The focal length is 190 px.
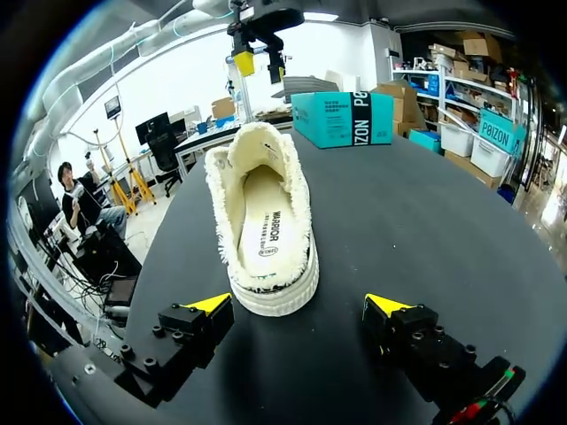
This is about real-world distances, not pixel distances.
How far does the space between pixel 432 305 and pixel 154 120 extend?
9.846 feet

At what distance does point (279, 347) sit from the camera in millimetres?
116

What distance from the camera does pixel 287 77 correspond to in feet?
7.072

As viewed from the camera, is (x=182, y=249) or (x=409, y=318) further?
(x=182, y=249)

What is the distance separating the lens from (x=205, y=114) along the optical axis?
2.555 m

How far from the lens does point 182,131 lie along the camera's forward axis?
2.301 metres

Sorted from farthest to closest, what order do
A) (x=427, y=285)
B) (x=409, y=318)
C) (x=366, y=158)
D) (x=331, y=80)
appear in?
(x=331, y=80), (x=366, y=158), (x=427, y=285), (x=409, y=318)

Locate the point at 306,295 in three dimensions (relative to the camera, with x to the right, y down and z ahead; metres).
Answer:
(0.009, 0.053, 0.135)

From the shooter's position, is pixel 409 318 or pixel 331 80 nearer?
pixel 409 318

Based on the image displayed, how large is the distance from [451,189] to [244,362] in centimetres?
39.4

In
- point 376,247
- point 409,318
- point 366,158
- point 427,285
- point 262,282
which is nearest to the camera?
point 409,318

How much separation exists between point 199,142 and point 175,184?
1.925 meters

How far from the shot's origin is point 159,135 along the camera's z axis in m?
1.809

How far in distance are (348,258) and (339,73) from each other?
3.632m

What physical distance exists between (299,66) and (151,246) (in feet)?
11.452

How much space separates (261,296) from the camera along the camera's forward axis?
118 millimetres

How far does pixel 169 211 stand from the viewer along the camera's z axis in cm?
29.5

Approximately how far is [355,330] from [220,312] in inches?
3.83

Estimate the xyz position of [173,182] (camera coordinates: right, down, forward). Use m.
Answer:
(-1.898, -0.663, 2.390)

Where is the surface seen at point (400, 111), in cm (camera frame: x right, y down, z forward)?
(109.9, -120.5, 146.3)

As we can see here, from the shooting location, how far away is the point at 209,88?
229.2cm

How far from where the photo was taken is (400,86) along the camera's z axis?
1.355m

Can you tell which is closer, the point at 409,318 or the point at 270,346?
the point at 409,318
